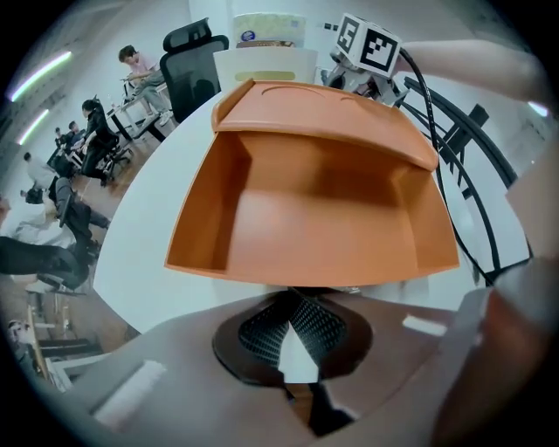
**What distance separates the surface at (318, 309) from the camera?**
Looks like 6.7 cm.

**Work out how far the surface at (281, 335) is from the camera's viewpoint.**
The camera is 9.3 cm from the surface at (281, 335).

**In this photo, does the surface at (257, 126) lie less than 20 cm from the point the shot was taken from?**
Yep

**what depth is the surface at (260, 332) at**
Depth: 6.6 cm.

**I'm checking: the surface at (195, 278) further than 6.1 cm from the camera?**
Yep

